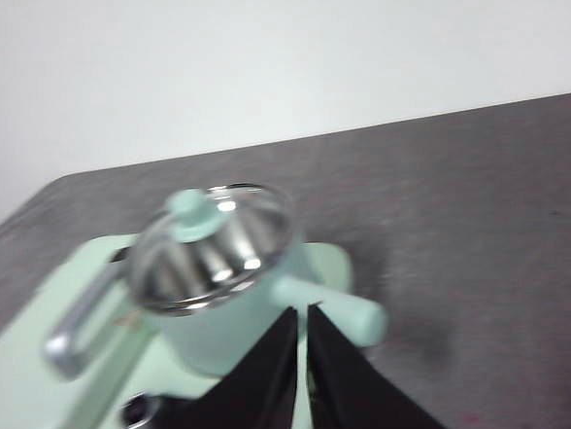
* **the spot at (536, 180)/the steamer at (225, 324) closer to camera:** the steamer at (225, 324)
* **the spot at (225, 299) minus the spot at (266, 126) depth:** -51.2 cm
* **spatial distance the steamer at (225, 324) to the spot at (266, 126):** 55.9 cm
